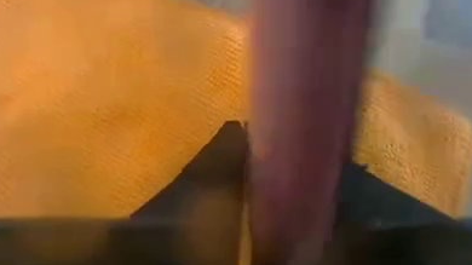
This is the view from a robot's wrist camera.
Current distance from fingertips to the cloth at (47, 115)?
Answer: 8.8 centimeters
